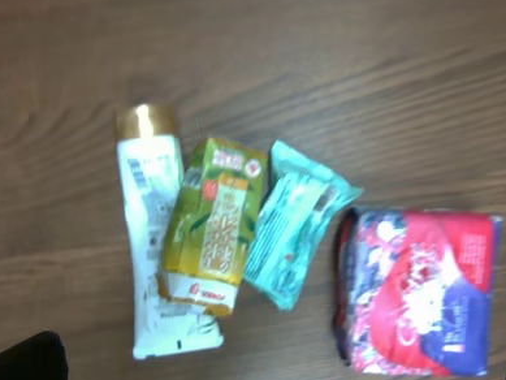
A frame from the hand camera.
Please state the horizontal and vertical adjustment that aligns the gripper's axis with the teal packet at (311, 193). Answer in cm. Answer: Right by 2.6 cm; down by 7.3 cm.
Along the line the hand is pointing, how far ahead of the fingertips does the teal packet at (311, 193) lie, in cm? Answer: 25.2 cm.
